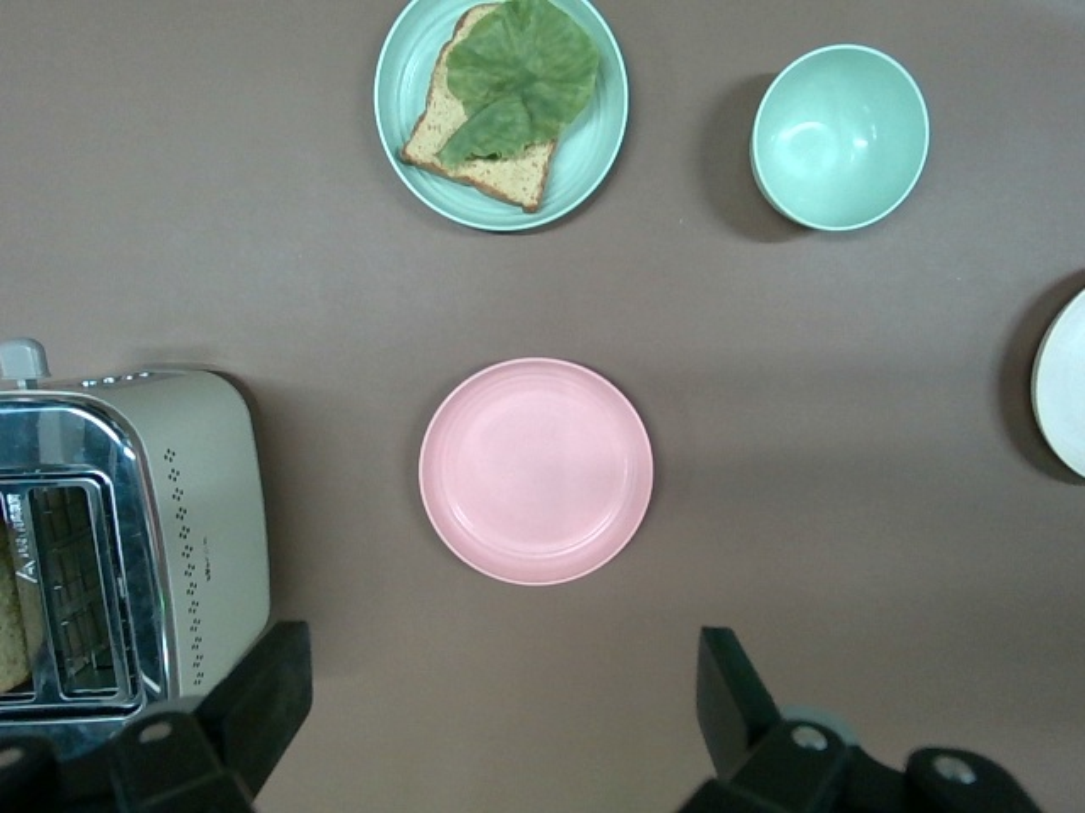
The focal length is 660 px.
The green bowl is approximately 129 mm in width.
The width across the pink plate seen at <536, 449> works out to 198 mm.
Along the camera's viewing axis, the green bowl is 527 mm out.
